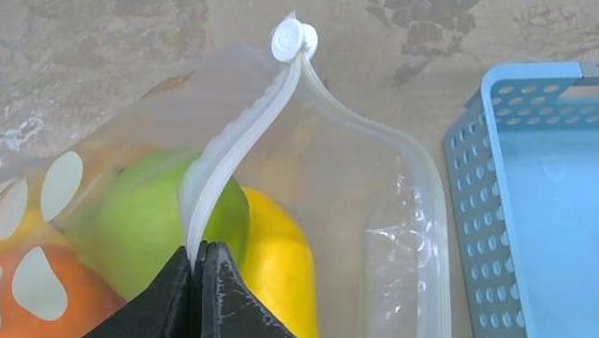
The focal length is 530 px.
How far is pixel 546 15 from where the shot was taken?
45.9 centimetres

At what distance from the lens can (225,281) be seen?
109mm

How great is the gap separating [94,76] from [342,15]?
0.655ft

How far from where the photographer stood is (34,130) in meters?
0.36

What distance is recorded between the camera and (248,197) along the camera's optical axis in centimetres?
28.0

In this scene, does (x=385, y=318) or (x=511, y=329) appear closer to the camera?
(x=511, y=329)

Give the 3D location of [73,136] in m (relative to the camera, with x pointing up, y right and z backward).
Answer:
(0.023, -0.164, -0.368)

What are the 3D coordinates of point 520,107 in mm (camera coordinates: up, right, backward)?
(42, 145, -375)

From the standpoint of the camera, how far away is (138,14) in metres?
0.40

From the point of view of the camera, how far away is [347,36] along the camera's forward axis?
425 millimetres

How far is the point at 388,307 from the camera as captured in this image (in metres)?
0.37

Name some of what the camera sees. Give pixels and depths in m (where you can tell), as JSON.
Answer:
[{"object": "zipper", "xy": [243, 128]}, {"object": "zip-top bag", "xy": [393, 233], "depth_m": 0.384}, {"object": "basket", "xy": [491, 221], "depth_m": 0.330}]

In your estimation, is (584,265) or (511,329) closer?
(511,329)

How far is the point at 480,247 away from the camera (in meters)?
0.35

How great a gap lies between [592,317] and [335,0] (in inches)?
11.59

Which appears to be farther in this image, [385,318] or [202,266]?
[385,318]

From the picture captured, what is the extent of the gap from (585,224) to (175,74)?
12.48 inches

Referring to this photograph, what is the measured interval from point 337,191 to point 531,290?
0.483 ft
